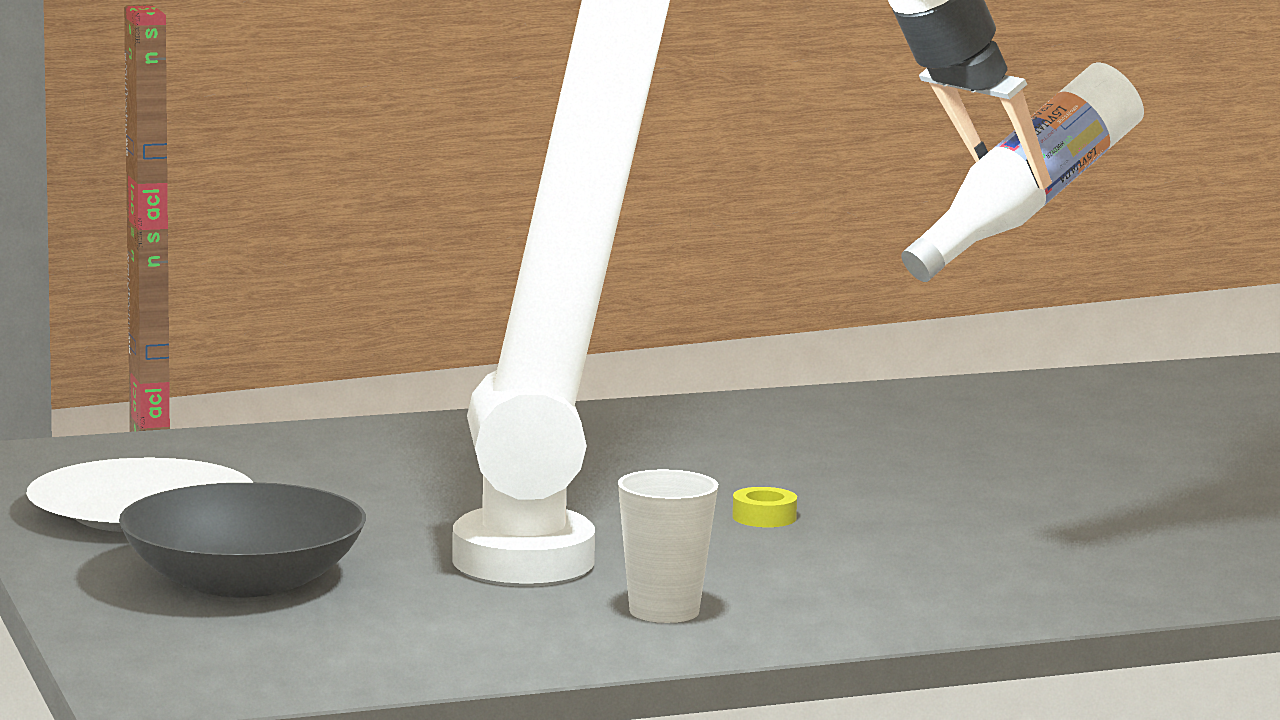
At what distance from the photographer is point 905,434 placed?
301.8 centimetres

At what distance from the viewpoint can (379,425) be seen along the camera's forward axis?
3.001 m

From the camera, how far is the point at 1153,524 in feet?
9.078

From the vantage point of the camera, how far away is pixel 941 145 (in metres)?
7.147

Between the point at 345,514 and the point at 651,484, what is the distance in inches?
9.95

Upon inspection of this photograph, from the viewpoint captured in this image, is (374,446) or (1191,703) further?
(1191,703)

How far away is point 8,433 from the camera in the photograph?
582.6 centimetres

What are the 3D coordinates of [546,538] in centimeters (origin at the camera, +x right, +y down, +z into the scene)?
(-7.3, 13.9, 257.0)

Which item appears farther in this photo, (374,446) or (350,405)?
(350,405)

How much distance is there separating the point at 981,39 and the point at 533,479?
48.0 centimetres

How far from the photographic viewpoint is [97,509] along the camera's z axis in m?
2.717

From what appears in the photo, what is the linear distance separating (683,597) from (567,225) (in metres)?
0.297

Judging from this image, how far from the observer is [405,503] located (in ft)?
9.086

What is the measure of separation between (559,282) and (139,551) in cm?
37.9

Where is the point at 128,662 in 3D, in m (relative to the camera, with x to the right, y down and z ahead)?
(-0.368, 0.218, 2.375)

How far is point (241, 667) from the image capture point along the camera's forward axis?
237.1 centimetres

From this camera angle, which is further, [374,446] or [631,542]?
[374,446]
